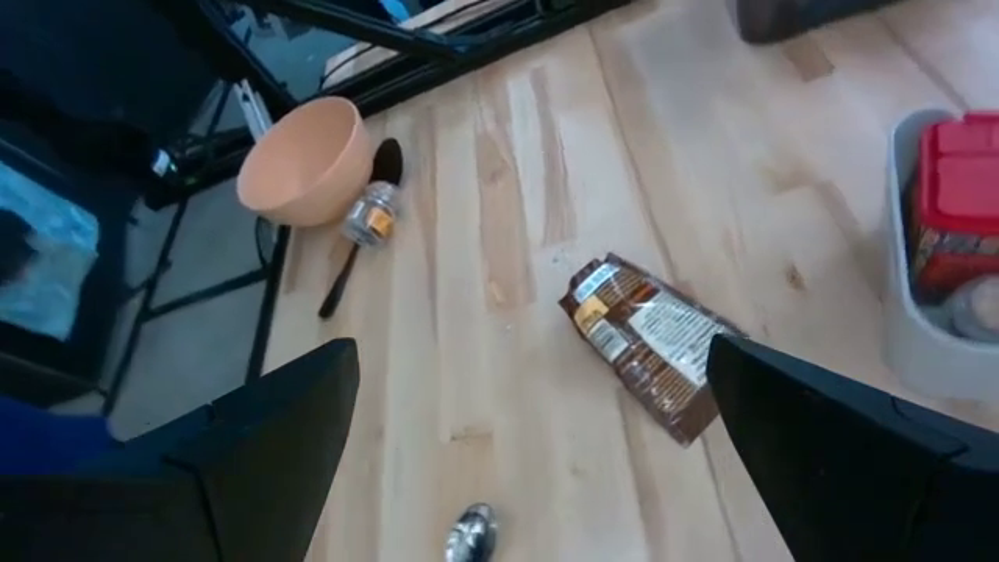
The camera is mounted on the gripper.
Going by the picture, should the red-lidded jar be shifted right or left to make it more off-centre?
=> right
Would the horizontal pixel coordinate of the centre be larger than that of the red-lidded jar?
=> no
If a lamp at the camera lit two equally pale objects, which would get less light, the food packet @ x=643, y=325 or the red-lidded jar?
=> the food packet
